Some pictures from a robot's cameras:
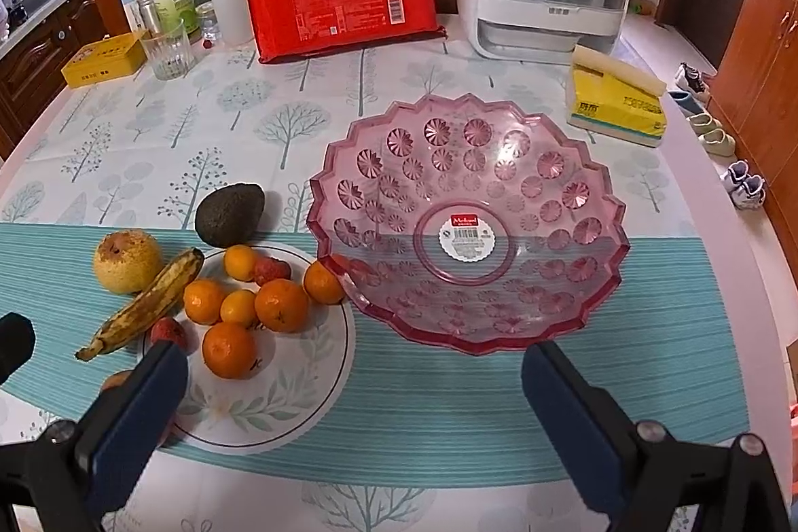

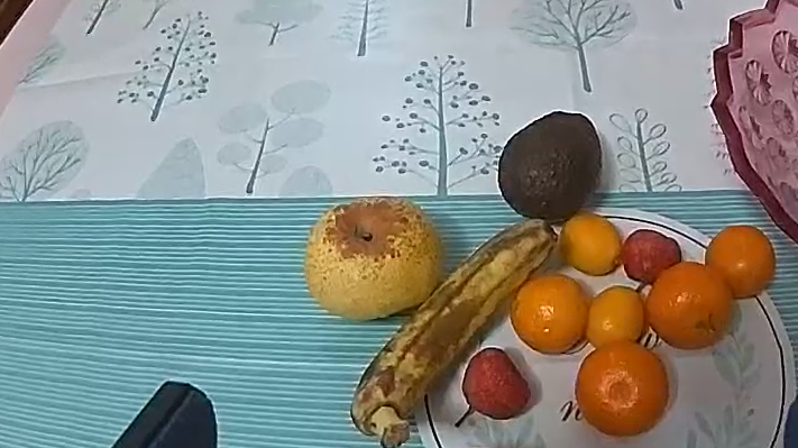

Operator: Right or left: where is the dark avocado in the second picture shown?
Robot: Right.
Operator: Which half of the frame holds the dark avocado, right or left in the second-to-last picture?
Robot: Left.
